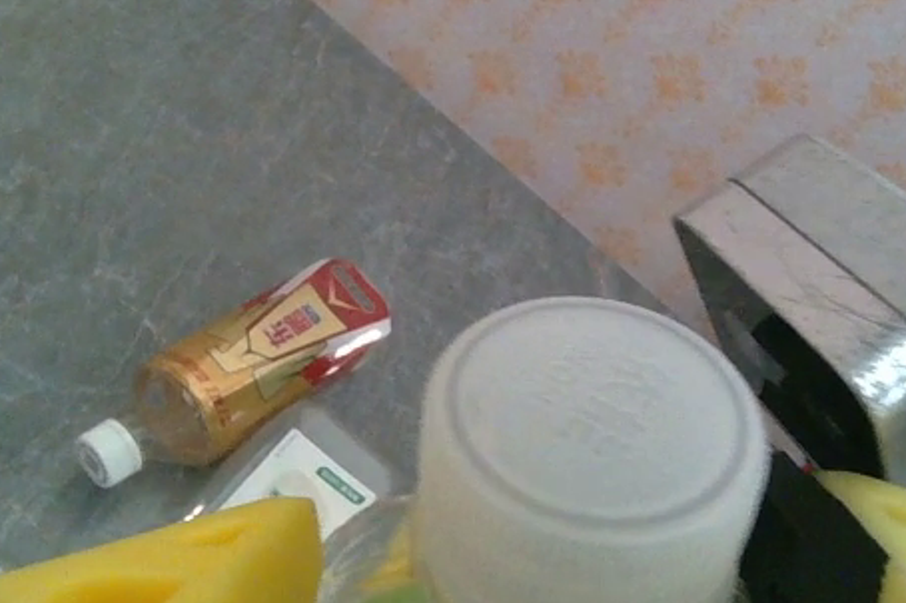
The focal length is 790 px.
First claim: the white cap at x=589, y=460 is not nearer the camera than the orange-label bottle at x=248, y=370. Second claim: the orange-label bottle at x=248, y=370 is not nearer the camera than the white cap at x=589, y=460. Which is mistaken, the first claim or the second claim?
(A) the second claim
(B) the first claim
B
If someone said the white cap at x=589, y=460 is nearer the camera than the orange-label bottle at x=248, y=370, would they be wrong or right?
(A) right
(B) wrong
A
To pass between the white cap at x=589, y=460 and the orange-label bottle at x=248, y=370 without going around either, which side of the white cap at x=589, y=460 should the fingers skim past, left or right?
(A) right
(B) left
B
